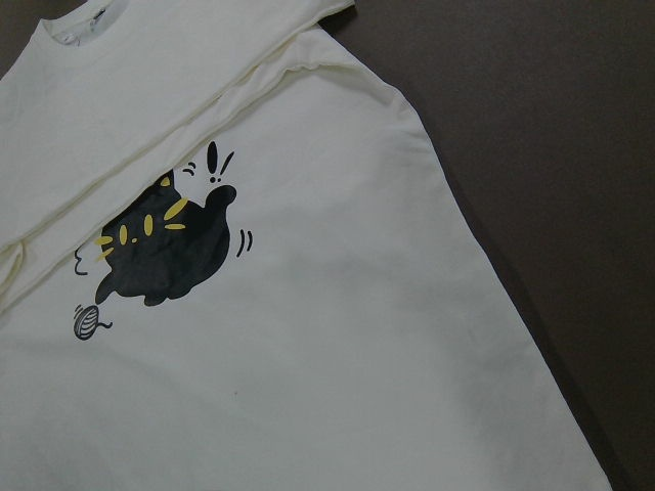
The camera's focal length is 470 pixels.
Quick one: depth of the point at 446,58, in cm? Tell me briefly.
From the viewpoint of this photo, the point at 446,58 is 33.3 cm away.

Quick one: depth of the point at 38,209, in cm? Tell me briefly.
From the viewpoint of this photo, the point at 38,209 is 47.7 cm away.

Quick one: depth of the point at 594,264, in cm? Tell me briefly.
From the viewpoint of this photo, the point at 594,264 is 26.8 cm away.

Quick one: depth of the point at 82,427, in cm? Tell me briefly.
From the viewpoint of this photo, the point at 82,427 is 39.5 cm away.

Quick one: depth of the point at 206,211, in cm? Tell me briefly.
From the viewpoint of this photo, the point at 206,211 is 39.0 cm away.

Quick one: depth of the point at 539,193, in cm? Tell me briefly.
From the viewpoint of this photo, the point at 539,193 is 28.8 cm away.

